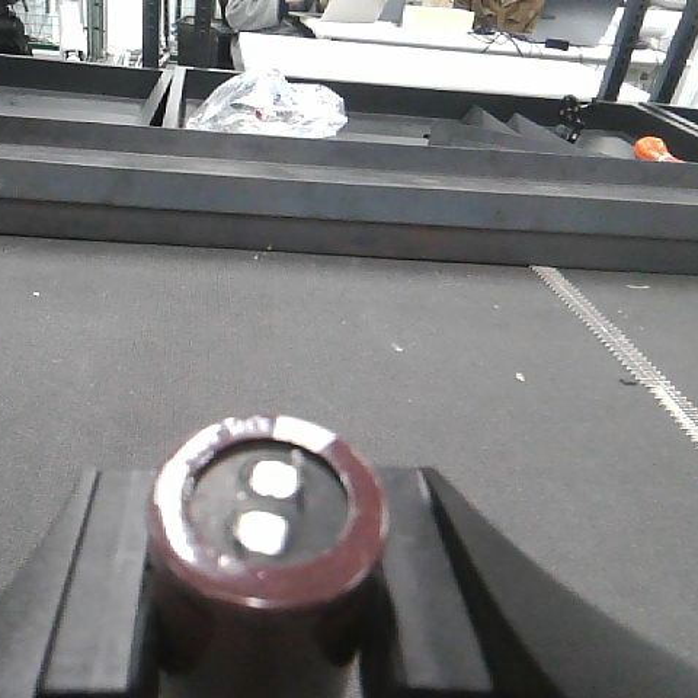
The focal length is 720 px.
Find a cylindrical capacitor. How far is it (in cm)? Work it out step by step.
Pixel: (268, 512)
Endpoints: (150, 556), (380, 556)
Size in the image = 380 − 150 = 230 px
True size ≈ 2.7 cm
Distance = focal length × true size / size in the image = 720 × 2.7 / 230 = 8.5 cm
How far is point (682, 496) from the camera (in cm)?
49.0
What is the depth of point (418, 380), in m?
0.581
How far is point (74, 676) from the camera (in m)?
0.074
